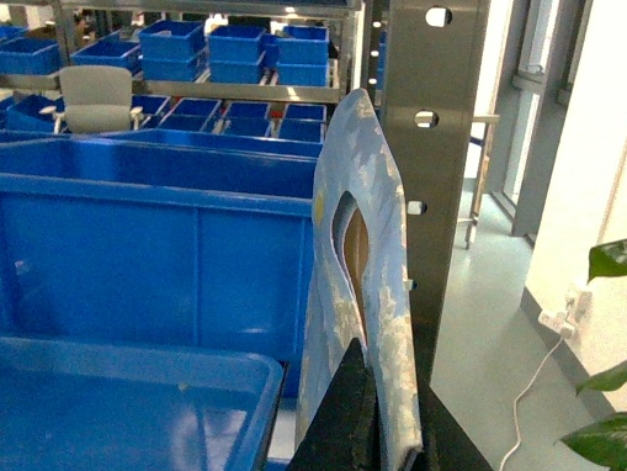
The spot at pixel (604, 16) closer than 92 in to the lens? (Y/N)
Y
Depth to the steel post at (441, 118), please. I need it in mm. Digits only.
246
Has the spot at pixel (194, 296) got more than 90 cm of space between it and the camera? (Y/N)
N
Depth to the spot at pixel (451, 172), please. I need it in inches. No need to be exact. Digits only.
10
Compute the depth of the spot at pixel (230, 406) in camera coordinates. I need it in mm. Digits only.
440
